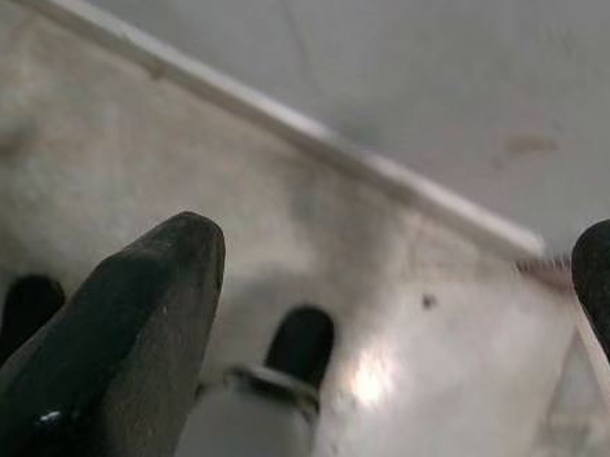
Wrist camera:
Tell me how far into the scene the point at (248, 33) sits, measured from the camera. Maybe 43.4 cm.
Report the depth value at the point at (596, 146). 31.3 cm from the camera.
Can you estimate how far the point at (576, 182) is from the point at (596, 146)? The distance is about 6.8 cm.
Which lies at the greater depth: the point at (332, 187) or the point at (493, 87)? Probably the point at (332, 187).
